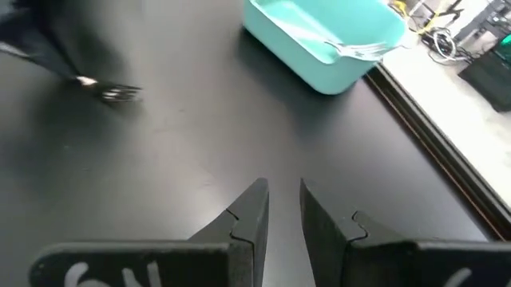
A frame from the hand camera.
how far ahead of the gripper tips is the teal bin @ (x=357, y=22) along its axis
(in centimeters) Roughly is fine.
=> Measured along the approach axis, the fingertips are short of the teal bin @ (x=357, y=22) by 32 centimeters.
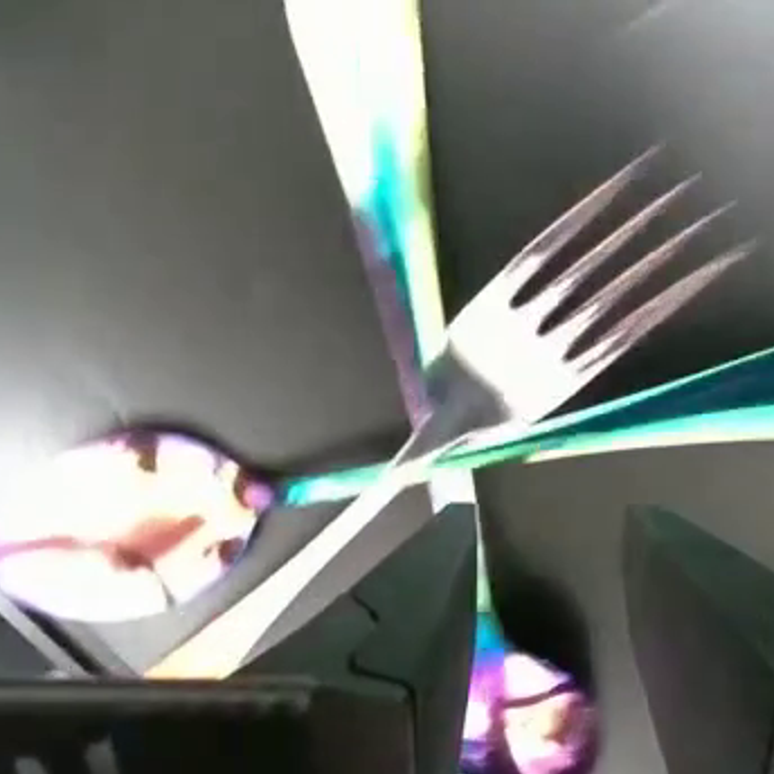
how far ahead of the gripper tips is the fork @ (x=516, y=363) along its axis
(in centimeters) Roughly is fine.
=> Measured along the approach axis, the fingertips are short of the fork @ (x=516, y=363) by 5 centimeters.
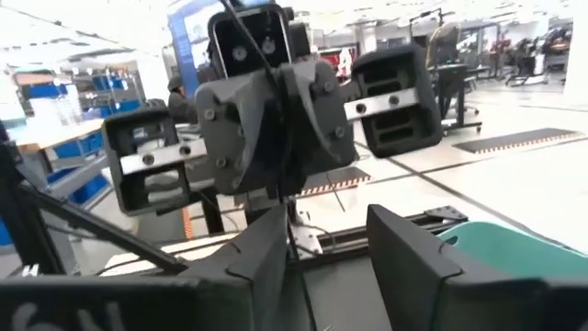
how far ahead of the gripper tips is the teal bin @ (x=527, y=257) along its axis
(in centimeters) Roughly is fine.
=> Measured along the approach axis, the fingertips are short of the teal bin @ (x=527, y=257) by 24 centimeters.
